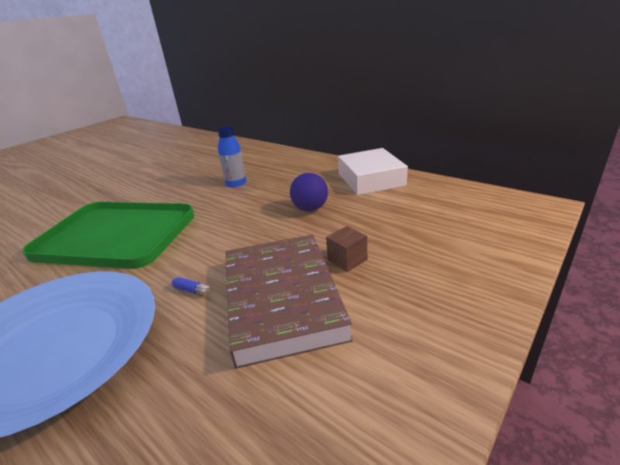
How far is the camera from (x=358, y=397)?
13.73 inches

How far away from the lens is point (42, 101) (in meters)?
1.222

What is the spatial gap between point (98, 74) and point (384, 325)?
1.392 meters

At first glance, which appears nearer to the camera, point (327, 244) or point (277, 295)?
point (277, 295)

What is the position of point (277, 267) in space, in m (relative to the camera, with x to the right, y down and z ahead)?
(-0.042, 0.045, 0.486)

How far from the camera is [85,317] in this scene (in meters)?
0.469

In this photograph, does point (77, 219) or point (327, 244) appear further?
point (77, 219)

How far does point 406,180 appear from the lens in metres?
0.711

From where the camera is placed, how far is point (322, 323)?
1.299 ft

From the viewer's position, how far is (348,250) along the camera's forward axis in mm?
492

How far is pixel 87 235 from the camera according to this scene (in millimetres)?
649

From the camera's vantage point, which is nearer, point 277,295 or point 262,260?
point 277,295

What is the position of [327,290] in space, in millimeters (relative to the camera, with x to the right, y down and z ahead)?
(20, 67, 440)

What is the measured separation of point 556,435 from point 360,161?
2.994ft

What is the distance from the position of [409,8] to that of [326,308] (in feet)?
2.533

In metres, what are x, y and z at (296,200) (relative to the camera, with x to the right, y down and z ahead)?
(-0.023, -0.054, 0.632)

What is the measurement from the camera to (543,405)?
1073 mm

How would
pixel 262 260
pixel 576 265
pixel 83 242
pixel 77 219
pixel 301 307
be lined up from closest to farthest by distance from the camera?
pixel 301 307, pixel 262 260, pixel 83 242, pixel 77 219, pixel 576 265

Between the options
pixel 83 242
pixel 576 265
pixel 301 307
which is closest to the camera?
pixel 301 307

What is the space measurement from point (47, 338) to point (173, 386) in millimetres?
187

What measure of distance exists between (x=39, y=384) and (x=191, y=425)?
0.180 m

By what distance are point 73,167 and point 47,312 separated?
62.7cm

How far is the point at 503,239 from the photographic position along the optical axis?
0.542 metres
